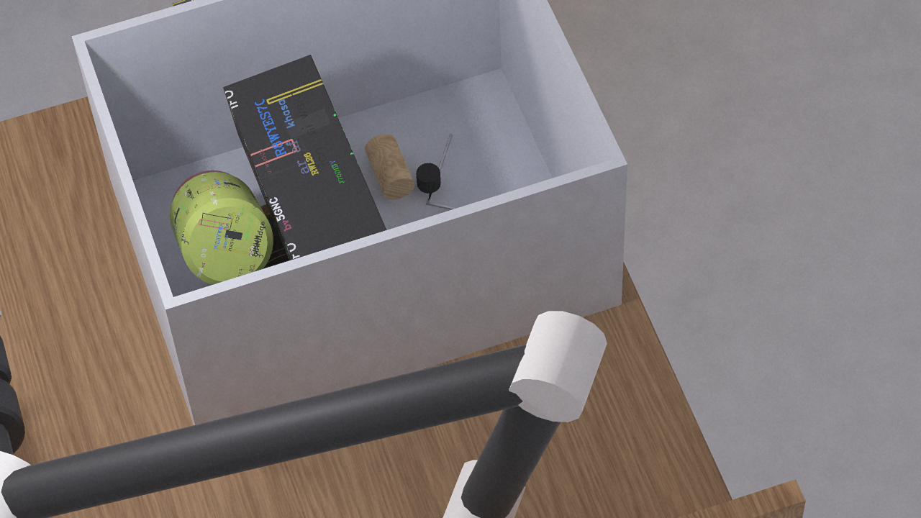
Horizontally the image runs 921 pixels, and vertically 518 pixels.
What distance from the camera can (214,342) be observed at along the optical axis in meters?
2.002

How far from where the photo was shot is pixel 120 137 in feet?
7.271

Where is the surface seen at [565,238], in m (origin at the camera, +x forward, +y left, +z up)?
(2.061, -0.090, 0.018)

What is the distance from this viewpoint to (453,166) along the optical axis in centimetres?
227.1

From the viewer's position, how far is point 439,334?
211.7 centimetres

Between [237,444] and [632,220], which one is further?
[632,220]

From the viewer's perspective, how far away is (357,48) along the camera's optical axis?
2231mm

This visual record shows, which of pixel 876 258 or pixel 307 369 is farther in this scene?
pixel 876 258

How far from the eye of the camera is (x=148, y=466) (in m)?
1.798

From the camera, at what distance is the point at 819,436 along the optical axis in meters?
2.879

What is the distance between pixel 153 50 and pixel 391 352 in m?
0.341

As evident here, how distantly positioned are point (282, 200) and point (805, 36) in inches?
53.14

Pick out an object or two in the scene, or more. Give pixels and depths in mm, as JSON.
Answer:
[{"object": "hex key", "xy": [439, 167], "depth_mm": 2268}, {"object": "cylinder", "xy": [389, 166], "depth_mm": 2236}]

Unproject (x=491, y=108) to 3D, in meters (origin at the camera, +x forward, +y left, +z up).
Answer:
(2.307, -0.030, 0.145)

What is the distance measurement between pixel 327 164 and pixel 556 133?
0.246 m

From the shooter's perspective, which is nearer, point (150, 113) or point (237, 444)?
point (237, 444)

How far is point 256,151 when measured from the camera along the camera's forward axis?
80.98 inches

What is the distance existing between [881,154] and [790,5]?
26.8cm
